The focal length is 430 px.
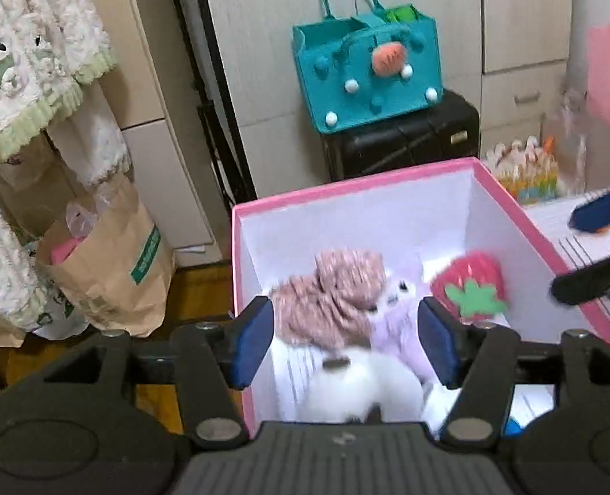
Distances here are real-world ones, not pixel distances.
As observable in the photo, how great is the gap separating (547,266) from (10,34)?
84.8 centimetres

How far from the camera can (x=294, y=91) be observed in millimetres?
979

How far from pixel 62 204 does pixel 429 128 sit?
98.6 centimetres

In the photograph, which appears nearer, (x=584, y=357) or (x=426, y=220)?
(x=584, y=357)

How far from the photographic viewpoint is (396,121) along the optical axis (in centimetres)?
87.2

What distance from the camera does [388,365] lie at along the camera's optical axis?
10.29 inches

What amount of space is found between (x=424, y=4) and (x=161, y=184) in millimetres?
871

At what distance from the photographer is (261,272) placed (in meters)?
0.373

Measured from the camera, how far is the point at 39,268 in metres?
0.892

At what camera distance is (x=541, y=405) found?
0.876ft

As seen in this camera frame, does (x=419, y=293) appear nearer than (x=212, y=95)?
Yes

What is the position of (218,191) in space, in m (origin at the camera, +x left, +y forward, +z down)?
(0.282, 1.366, -0.178)

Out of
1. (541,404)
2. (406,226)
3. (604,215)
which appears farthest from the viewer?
(406,226)

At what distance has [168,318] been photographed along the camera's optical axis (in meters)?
1.256

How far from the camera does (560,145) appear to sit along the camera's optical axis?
44.70 inches

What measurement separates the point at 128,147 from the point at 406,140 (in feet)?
2.460

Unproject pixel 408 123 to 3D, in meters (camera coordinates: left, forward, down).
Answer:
(-0.221, 0.871, -0.265)

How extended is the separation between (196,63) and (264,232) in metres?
0.958

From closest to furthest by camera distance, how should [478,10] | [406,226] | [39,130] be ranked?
[406,226] < [39,130] < [478,10]

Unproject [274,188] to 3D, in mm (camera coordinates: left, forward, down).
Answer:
(84, 1145, -157)

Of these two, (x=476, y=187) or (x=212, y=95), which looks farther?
(x=212, y=95)

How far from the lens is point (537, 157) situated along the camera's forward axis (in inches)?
44.36

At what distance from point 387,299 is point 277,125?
79.2 centimetres
